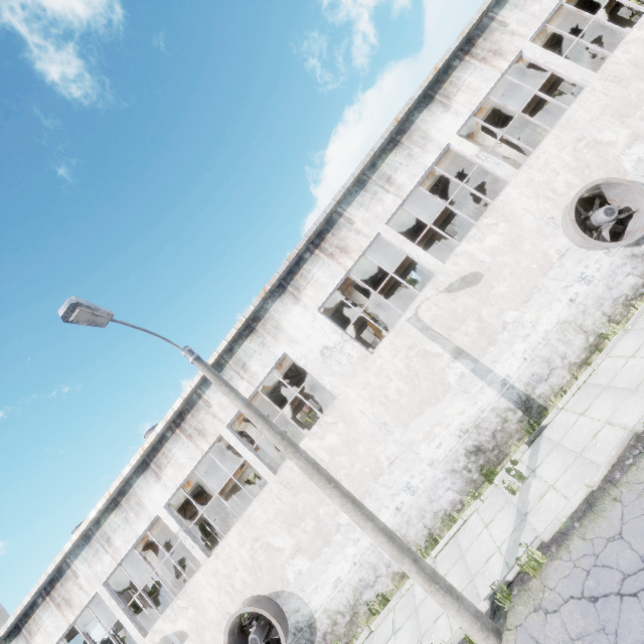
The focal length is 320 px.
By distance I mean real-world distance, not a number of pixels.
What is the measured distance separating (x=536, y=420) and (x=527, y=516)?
10.6 feet

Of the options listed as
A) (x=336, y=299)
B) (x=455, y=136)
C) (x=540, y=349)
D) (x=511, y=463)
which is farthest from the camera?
(x=336, y=299)

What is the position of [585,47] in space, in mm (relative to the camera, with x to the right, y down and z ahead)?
(23239, -24216, 28438)

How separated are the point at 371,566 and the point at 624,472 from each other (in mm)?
8219

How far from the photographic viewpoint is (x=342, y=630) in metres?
10.9

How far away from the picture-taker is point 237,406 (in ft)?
25.1

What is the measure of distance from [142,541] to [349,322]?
21.4m

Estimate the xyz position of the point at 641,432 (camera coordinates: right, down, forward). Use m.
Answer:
(6.60, 2.28, 6.65)

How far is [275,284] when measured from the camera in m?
12.3

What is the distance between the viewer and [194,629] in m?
12.0

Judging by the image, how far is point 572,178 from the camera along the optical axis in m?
10.8

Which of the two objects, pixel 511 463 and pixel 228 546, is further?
pixel 228 546

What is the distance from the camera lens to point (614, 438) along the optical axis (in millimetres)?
7172

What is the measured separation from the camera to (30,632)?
13.3m

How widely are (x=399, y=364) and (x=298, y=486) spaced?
18.9 ft

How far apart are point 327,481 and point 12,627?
17218mm

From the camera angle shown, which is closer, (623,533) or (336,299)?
(623,533)

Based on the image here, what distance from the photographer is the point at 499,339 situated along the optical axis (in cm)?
1081

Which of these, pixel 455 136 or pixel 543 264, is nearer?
pixel 543 264

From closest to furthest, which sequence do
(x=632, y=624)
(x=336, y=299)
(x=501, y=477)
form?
1. (x=632, y=624)
2. (x=501, y=477)
3. (x=336, y=299)

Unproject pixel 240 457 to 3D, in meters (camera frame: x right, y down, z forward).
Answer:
(-7.85, 13.11, 31.19)

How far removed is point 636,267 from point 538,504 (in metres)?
8.14

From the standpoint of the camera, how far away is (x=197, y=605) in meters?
12.0
